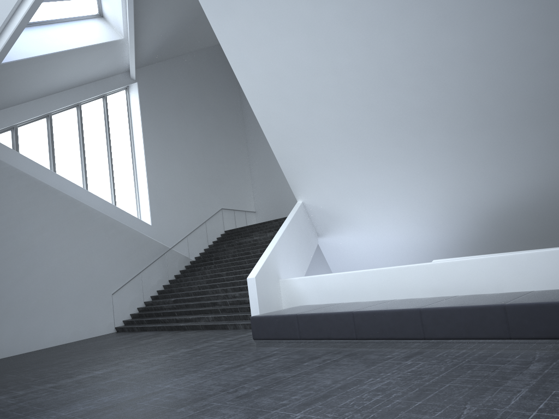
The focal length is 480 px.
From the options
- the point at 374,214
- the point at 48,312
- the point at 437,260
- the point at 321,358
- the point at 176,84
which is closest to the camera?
the point at 321,358

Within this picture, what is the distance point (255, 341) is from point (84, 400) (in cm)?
339

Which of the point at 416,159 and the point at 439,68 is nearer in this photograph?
the point at 439,68

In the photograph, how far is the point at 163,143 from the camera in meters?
20.4

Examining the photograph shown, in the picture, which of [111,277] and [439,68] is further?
[111,277]

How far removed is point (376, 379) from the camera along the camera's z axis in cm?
546

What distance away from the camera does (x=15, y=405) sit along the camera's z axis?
663cm

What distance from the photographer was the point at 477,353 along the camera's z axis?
20.1 feet

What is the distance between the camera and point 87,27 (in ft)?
50.8

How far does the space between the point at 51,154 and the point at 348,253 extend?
11.4 metres

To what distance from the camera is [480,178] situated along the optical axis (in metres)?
12.3

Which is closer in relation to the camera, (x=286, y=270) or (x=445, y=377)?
(x=445, y=377)

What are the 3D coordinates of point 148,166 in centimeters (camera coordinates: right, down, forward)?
(-521, -171, 1930)

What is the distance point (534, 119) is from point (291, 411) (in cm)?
843

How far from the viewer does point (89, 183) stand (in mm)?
17212

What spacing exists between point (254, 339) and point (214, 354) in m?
0.79

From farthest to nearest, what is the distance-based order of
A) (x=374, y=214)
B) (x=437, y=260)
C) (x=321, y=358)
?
(x=374, y=214)
(x=437, y=260)
(x=321, y=358)

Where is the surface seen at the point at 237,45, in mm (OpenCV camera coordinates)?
(-1103, -4291, 12620)

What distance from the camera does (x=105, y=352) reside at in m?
11.1

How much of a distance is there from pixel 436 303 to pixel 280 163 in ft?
32.3

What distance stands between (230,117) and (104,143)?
29.7ft

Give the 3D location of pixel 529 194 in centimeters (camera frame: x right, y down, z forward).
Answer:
(614, -37, 1190)

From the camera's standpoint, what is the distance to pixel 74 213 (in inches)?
616
